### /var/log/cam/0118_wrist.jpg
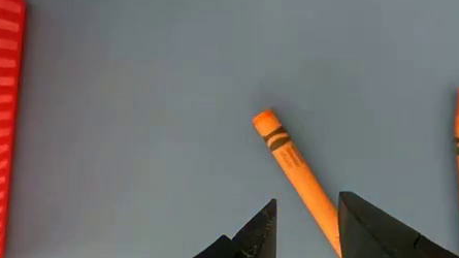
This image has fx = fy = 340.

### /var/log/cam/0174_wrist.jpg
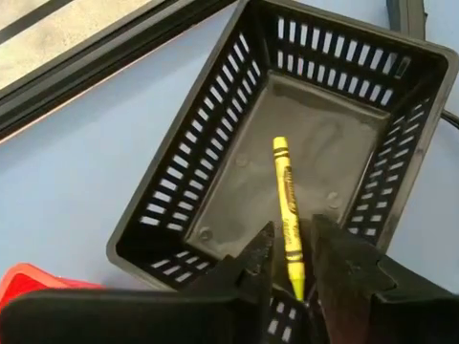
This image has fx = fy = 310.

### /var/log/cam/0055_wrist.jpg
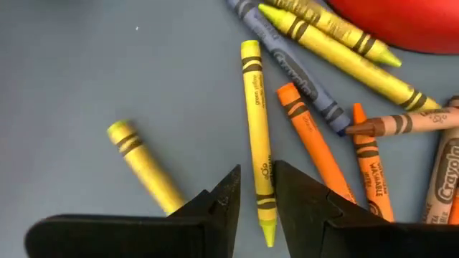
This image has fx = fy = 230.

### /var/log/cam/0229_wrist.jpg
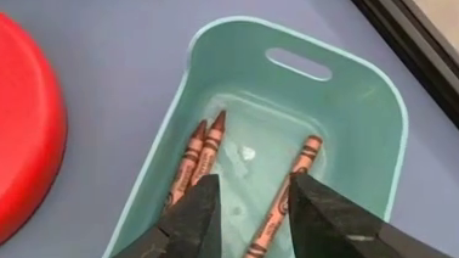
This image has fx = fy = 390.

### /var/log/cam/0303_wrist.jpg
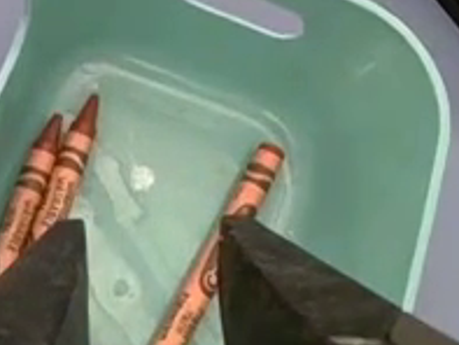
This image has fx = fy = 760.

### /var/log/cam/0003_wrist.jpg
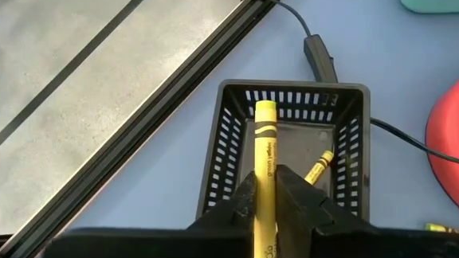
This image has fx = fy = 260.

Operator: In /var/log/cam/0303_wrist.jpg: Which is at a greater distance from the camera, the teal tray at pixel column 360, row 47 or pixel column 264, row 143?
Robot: pixel column 264, row 143
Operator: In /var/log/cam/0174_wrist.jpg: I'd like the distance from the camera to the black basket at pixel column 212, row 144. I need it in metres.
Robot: 0.186 m
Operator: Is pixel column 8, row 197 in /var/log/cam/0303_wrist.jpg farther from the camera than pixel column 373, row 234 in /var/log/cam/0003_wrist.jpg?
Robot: yes
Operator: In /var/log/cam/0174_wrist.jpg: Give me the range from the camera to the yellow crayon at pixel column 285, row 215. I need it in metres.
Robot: 0.169 m
